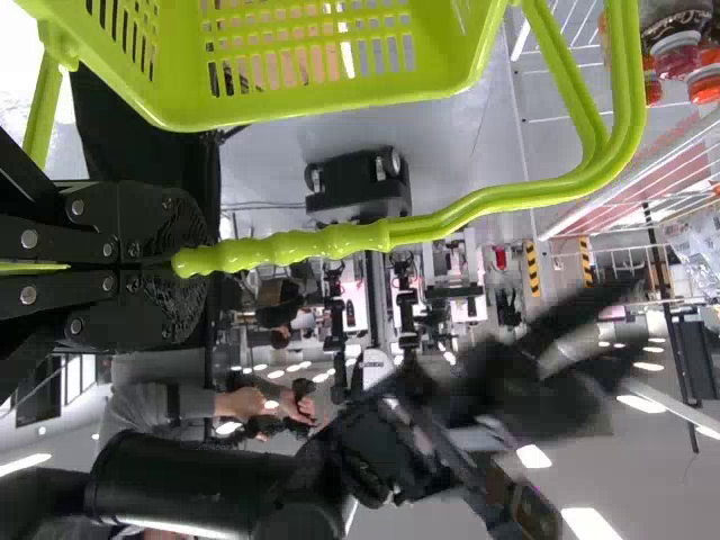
[request] In this photo, does the point at (x=717, y=284) lie less than 20 centimeters from the point the shot was taken from?
[reply] No
[request] Which object, the point at (x=694, y=222) or the point at (x=443, y=389), has more distance to the camera?
[reply] The point at (x=694, y=222)
[request] Need depth of the point at (x=464, y=475) from the camera.
[reply] 31.9 centimeters
[request] Find the depth of the point at (x=489, y=379).
[reply] 27.8 centimeters
[request] The point at (x=125, y=387) — depth?
[reply] 107.4 centimeters
[request] What is the distance between the point at (x=443, y=389) and the point at (x=464, y=475), measured point to point?
[reply] 8.1 centimeters
